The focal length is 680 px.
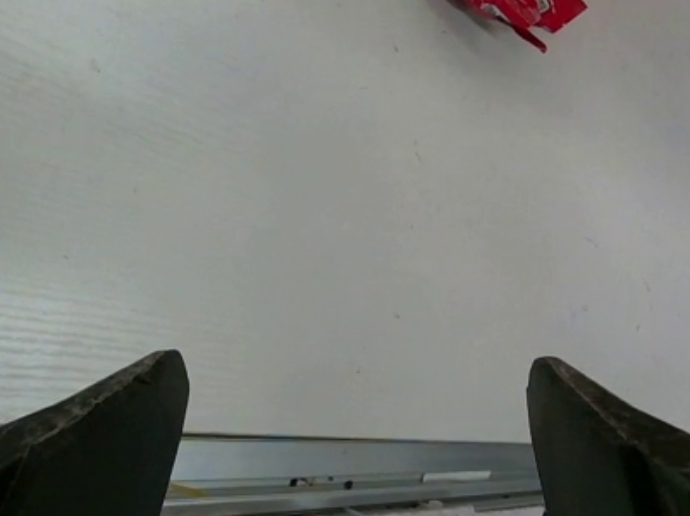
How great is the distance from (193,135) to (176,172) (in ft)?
0.06

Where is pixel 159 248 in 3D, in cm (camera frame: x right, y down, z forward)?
(-7.4, -0.4, 27.5)

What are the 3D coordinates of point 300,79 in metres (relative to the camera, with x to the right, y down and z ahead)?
(-0.020, -0.079, 0.308)

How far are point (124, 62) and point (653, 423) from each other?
22.5 cm

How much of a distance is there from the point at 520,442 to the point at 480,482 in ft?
0.15

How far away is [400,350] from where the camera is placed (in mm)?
376

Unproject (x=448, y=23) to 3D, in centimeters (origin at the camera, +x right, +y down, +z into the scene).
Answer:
(5.6, -12.6, 36.5)

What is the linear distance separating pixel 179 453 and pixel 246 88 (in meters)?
0.16

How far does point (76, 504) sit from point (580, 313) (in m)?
0.46

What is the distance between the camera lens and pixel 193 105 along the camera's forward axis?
0.28 metres

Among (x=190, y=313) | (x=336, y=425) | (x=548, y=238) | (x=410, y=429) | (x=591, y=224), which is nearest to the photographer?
(x=190, y=313)

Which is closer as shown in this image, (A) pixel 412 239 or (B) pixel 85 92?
(B) pixel 85 92

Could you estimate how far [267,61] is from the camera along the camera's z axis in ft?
0.97

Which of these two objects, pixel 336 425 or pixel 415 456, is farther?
pixel 415 456

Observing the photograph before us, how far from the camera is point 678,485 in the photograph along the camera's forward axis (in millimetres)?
73

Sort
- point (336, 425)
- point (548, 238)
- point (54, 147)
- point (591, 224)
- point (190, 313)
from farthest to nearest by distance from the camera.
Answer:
point (591, 224) > point (548, 238) > point (336, 425) > point (190, 313) > point (54, 147)

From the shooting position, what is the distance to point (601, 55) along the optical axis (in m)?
0.47

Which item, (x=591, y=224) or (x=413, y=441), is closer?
(x=413, y=441)

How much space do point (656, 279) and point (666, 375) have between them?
11.0cm

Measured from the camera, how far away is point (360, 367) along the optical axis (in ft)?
1.17

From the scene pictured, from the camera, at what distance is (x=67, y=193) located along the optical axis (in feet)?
0.82

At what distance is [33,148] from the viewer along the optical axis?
0.24 meters

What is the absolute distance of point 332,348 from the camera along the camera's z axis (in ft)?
1.13
